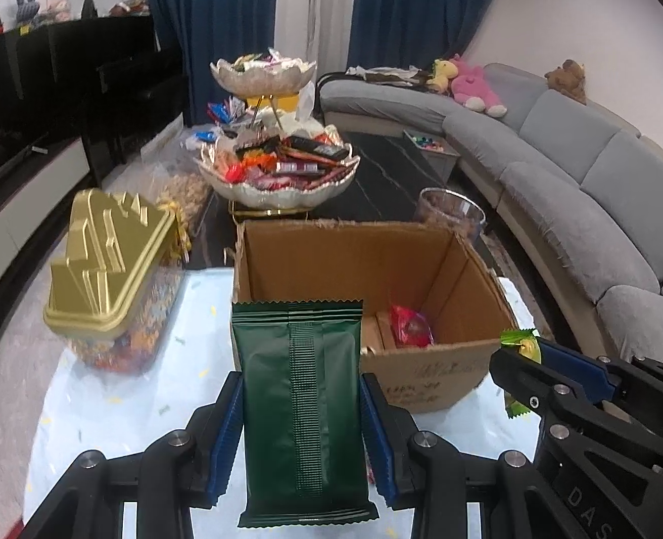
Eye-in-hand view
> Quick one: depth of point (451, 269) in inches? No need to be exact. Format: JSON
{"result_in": 13}
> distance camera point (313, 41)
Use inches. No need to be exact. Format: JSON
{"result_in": 76}
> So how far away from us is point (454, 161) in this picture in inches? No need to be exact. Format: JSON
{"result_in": 63}
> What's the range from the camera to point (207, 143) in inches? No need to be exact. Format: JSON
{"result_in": 25}
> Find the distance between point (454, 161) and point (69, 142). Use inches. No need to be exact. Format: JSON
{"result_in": 80}
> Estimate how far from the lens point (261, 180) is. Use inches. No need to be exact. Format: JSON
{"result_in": 18}
